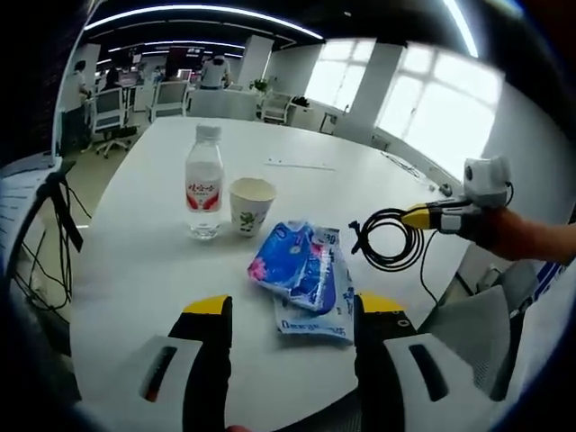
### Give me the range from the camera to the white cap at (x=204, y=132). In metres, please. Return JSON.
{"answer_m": 0.188}

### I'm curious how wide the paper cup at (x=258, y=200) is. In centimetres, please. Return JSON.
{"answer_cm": 6.0}

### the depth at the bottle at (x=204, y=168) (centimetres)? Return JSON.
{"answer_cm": 20.7}

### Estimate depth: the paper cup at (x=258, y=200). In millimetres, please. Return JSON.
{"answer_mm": 291}

